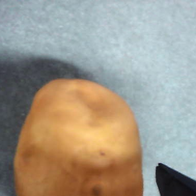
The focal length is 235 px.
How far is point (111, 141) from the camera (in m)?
0.098
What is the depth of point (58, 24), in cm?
12.9
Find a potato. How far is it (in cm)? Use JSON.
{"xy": [78, 166], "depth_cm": 9.2}
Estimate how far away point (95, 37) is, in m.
0.134
